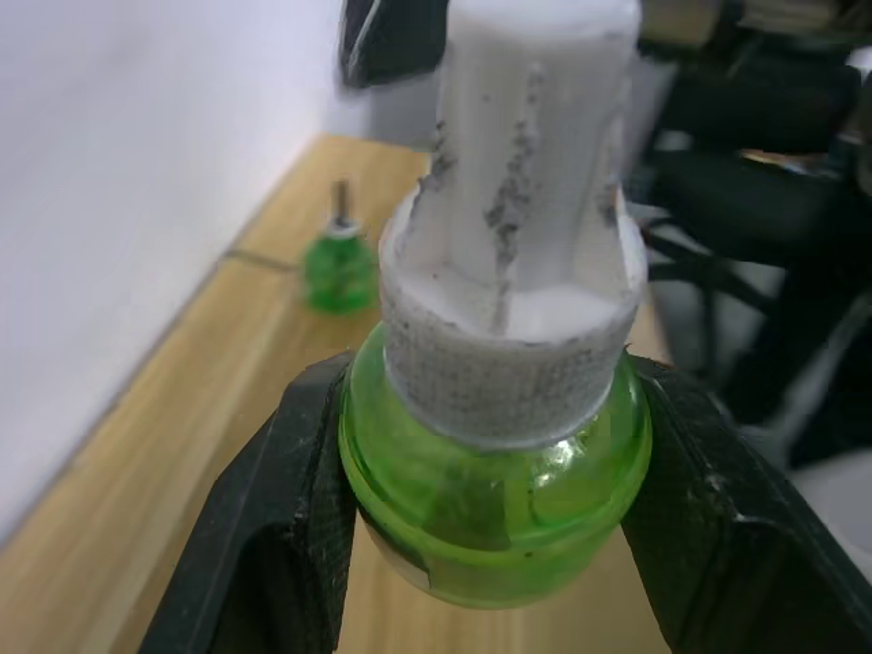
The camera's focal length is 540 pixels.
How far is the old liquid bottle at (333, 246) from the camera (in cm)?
31.1
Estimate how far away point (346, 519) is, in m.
0.07
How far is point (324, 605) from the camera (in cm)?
6.3
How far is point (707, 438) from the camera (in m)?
0.07
